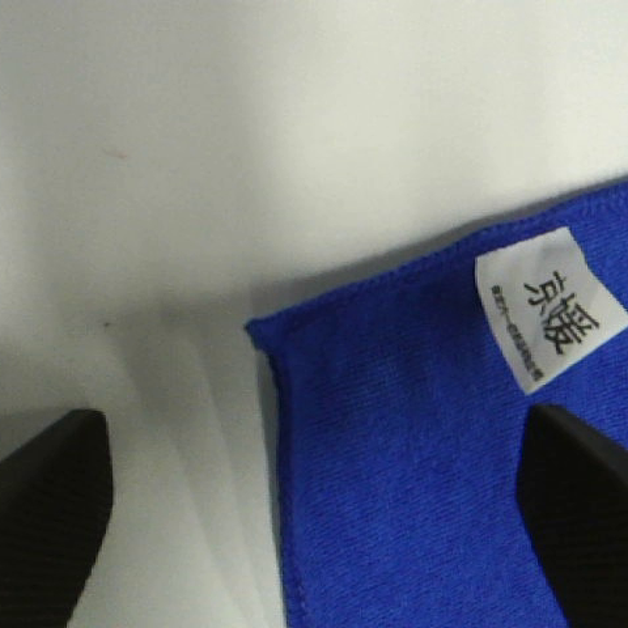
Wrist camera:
> I need the width of the small white tag. (in centimeters) Return JSON.
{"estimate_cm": 2.5}
> camera to the small white tag distance pls
(in centimeters) Return JSON.
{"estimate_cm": 14.6}
